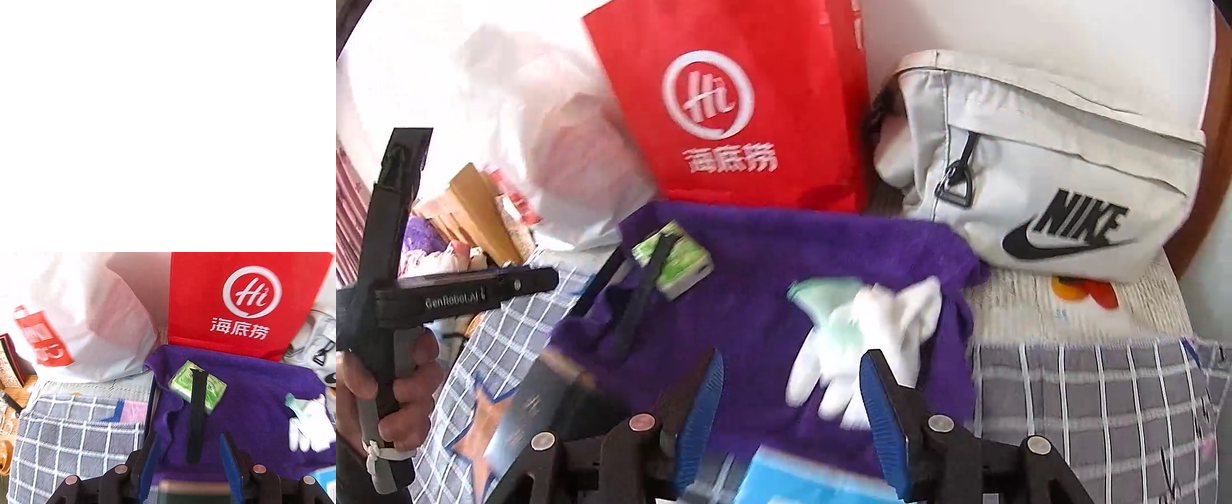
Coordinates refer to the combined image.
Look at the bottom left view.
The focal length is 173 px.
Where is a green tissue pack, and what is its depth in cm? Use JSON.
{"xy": [215, 388], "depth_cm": 25.9}
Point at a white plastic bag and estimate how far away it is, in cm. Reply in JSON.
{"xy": [75, 290], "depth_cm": 11.3}
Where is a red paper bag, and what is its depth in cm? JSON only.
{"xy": [237, 282], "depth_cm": 18.7}
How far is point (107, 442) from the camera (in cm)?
22.1
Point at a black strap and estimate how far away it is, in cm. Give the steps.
Location: (196, 420)
Endpoints: (193, 463), (201, 371)
Size in pixels = √((201 - 193)² + (463 - 371)²) = 92 px
Physical size ≈ 13.4 cm
Depth = focal length × physical size / size in pixels = 173 × 13.4 / 92 = 25.2 cm
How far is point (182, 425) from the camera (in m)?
0.246
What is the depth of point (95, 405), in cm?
24.5
